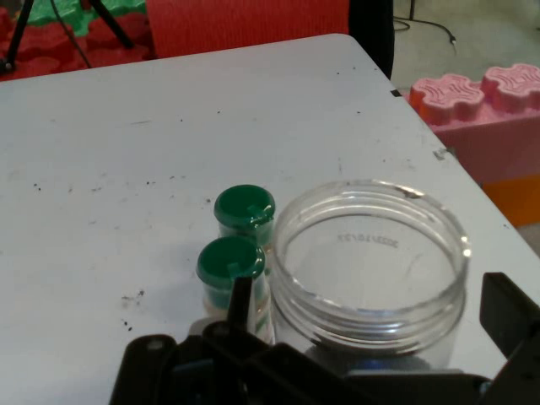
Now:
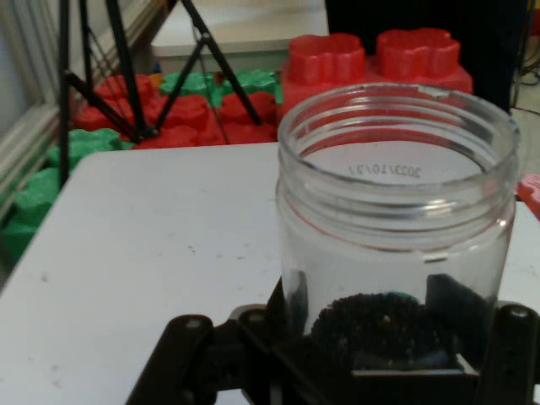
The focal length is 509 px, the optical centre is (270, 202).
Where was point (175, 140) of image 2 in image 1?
[33, 73]
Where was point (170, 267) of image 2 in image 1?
[12, 211]
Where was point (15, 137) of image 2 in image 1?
out of view
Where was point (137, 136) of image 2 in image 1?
out of view
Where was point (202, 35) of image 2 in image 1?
out of view
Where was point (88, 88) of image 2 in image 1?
out of view
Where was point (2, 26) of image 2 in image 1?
out of view
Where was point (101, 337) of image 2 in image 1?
out of view
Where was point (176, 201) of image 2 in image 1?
[23, 136]
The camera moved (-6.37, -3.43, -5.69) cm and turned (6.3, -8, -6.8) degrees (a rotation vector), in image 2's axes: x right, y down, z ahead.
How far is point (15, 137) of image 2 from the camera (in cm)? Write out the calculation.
Match in image 1: out of view, so can't triangulate
Depth ≈ 90.2 cm
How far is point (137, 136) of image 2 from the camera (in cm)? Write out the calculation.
Match in image 1: out of view, so can't triangulate
Depth ≈ 93.8 cm
